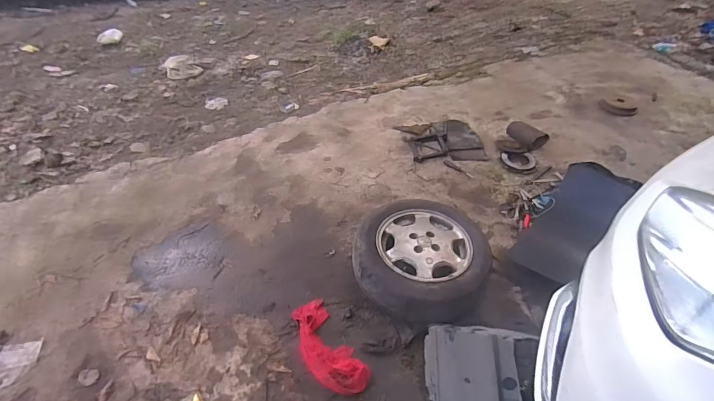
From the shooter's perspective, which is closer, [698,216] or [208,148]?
[698,216]

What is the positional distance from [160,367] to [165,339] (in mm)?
103

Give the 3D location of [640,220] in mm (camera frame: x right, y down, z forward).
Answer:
(554, 40, 817)

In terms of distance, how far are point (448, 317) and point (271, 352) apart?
0.66 meters

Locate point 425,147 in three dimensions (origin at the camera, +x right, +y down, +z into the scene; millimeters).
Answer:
(388, -303, 2377)

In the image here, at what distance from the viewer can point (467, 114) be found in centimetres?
271.3

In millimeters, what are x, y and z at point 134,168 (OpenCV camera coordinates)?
(-1141, -164, 2149)

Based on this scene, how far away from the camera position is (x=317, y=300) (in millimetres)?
1646

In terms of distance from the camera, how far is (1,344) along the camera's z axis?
1.43 m

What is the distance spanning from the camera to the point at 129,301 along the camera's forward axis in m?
1.59

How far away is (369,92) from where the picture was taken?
2887 mm

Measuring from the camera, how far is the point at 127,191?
202.6 centimetres

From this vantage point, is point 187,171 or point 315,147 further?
point 315,147

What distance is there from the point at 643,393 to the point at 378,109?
224.1 cm

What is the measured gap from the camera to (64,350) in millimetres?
1435

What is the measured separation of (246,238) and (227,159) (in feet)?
1.92

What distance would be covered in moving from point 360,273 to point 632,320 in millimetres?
1021

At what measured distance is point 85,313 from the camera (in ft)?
5.06

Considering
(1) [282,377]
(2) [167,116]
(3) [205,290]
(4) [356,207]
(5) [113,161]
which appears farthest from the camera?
(2) [167,116]

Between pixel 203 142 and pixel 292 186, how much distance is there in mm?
667

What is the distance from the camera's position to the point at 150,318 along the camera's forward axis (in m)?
1.54

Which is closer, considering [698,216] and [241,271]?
[698,216]

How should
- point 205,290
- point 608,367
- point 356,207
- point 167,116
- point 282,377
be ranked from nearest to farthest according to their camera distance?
point 608,367 → point 282,377 → point 205,290 → point 356,207 → point 167,116
